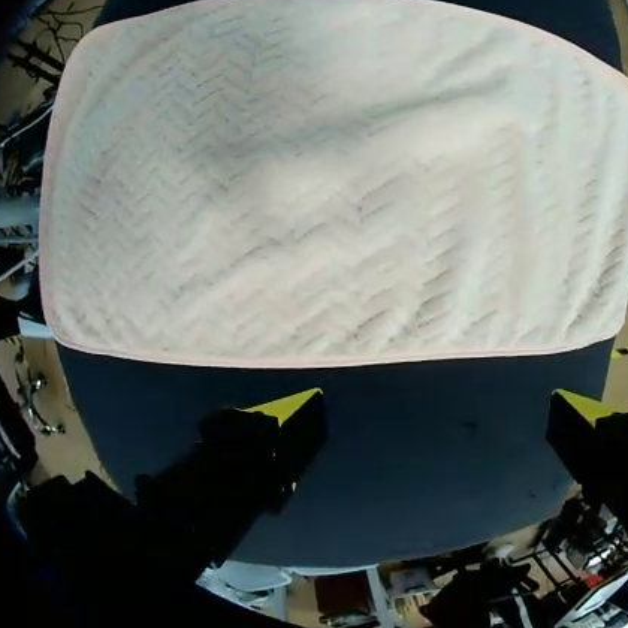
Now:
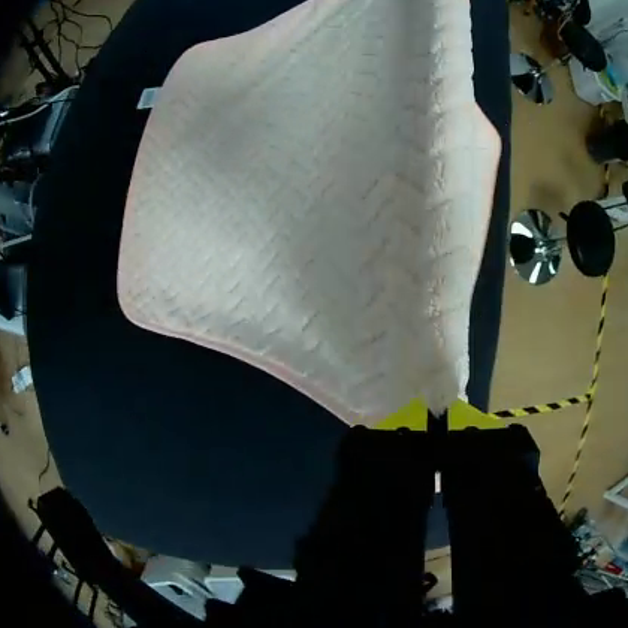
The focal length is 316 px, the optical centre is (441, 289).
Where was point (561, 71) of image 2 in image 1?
[619, 2]
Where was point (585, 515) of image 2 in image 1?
out of view
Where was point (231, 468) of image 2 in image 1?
[324, 479]
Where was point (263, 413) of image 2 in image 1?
[365, 417]
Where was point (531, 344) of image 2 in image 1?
hidden
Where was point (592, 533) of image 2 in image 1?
out of view
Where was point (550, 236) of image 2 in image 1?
hidden
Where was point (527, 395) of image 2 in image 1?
hidden
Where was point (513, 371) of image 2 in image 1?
hidden
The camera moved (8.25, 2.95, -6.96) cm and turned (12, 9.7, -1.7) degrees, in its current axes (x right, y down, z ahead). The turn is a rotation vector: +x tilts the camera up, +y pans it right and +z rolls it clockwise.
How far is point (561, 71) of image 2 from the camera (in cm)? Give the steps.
Same point in image 1: (619, 2)
Lens distortion: too large to triangulate
Depth ≈ 153.0 cm
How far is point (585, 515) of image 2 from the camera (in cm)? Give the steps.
Same point in image 1: out of view, so can't triangulate
Depth ≈ 173.8 cm
